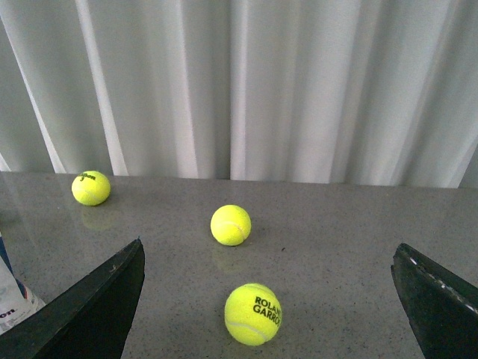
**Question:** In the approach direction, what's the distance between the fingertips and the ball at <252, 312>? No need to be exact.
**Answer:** 14 centimeters.

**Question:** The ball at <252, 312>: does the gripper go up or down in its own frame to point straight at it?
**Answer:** Down.

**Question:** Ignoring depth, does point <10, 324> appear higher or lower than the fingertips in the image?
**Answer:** Lower.

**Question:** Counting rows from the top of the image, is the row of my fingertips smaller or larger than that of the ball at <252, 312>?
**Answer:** Smaller.

